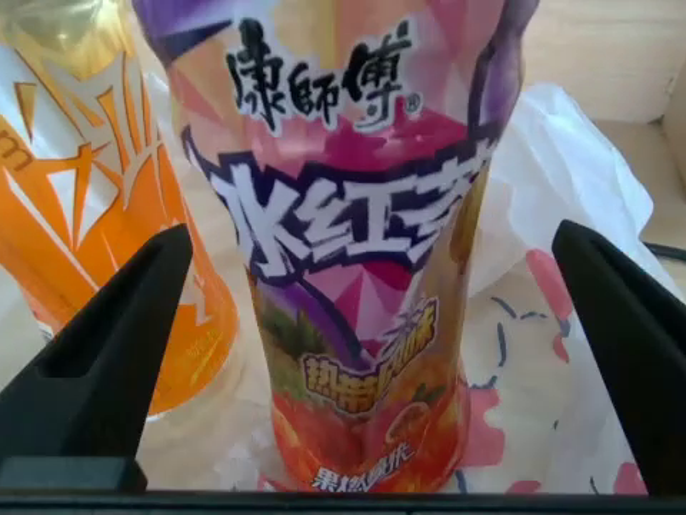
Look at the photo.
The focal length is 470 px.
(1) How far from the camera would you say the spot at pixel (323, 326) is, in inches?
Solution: It's about 3.6 inches away.
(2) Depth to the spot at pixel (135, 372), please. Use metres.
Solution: Roughly 0.086 metres.
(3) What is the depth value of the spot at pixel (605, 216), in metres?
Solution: The camera is 0.145 metres from the spot at pixel (605, 216).
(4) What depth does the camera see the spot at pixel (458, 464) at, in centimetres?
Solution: Maybe 15.7 centimetres.
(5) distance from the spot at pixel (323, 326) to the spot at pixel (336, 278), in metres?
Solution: Somewhere around 0.015 metres.
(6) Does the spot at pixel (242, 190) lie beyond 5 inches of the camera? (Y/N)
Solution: N
